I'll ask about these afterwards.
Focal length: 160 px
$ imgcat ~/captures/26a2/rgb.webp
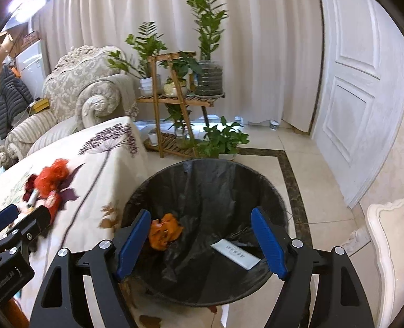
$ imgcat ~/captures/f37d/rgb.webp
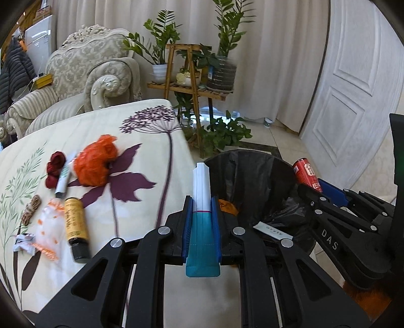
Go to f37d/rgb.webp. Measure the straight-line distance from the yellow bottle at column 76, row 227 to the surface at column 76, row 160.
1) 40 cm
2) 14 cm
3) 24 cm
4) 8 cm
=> 4) 8 cm
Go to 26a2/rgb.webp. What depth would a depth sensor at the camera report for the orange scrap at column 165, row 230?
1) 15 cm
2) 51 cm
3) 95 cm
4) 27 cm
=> 4) 27 cm
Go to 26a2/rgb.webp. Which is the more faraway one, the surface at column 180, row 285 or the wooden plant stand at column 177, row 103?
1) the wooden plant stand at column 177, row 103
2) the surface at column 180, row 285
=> 1) the wooden plant stand at column 177, row 103
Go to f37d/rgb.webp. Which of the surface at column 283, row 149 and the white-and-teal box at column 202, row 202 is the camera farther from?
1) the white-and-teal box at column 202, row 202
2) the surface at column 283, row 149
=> 2) the surface at column 283, row 149
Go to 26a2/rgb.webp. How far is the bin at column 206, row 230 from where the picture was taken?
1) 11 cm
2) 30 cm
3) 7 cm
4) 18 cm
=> 2) 30 cm
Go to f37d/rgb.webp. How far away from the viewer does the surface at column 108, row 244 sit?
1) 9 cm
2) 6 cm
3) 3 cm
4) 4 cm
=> 2) 6 cm
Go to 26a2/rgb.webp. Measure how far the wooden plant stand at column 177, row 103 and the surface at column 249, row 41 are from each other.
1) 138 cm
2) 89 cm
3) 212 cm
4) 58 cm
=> 2) 89 cm
